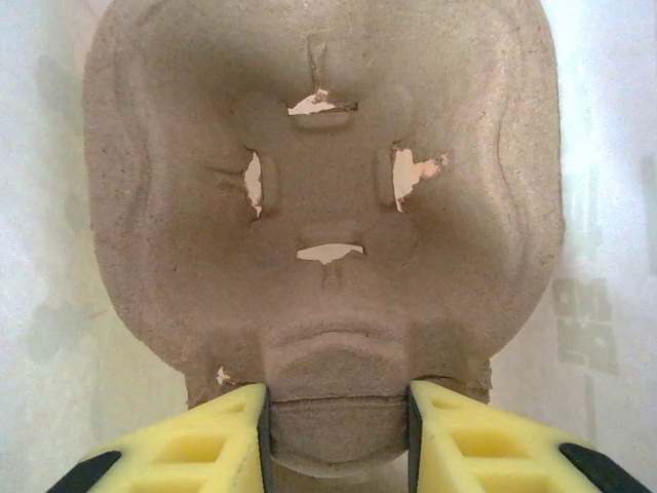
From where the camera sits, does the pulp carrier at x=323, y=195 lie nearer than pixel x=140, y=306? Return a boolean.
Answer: False
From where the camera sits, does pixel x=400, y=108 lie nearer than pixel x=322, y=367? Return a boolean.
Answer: False
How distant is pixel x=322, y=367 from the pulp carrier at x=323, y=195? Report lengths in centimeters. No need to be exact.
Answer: 5
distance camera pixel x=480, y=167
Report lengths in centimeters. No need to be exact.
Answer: 9
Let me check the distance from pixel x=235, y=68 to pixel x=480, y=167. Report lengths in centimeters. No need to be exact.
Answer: 7
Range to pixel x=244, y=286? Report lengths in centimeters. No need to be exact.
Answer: 11
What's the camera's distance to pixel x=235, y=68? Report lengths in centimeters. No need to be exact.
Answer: 10
